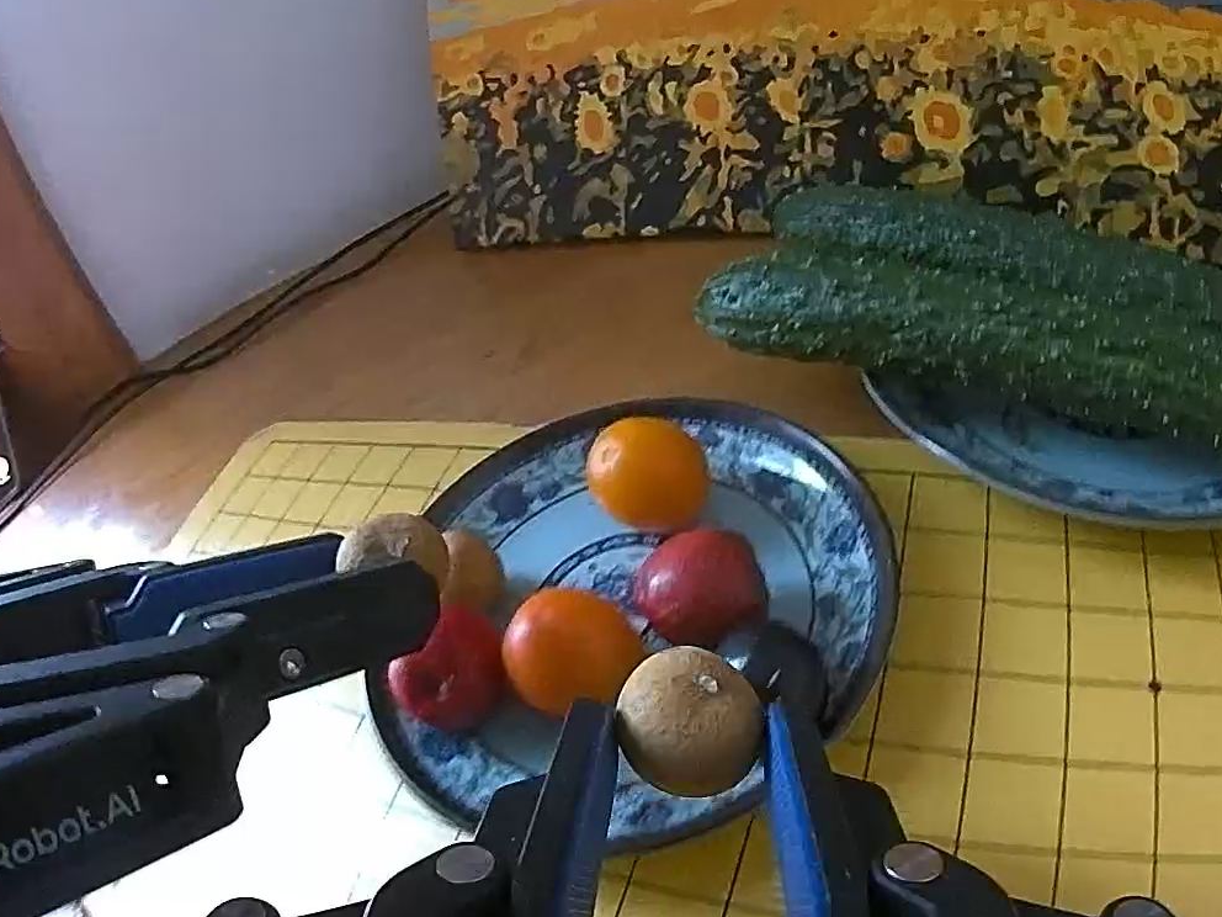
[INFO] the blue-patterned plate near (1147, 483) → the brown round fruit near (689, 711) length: 16cm
